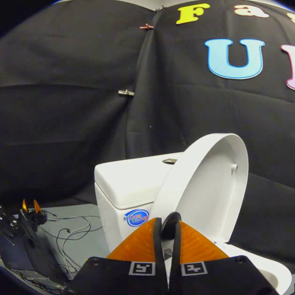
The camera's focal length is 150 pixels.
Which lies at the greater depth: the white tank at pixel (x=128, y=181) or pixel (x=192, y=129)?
Measured from the camera, the farther of the white tank at pixel (x=128, y=181) and pixel (x=192, y=129) is pixel (x=192, y=129).
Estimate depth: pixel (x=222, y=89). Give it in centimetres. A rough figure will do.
Seen from the camera, pixel (x=222, y=89) lies at a depth of 63 centimetres.
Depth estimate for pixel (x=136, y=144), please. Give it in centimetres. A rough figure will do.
From the lens, pixel (x=136, y=144) is about 110 centimetres away.
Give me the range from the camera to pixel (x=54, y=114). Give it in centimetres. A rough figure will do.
Looking through the camera, pixel (x=54, y=114) is about 76 centimetres away.
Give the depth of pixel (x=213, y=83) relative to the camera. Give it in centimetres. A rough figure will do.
Pixel (x=213, y=83) sits 67 centimetres from the camera.
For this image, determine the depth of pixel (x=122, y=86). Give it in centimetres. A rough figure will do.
From where the picture was taken, pixel (x=122, y=86) is about 96 centimetres away.
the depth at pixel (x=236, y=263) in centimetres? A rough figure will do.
By my estimate, pixel (x=236, y=263) is 5 centimetres from the camera.
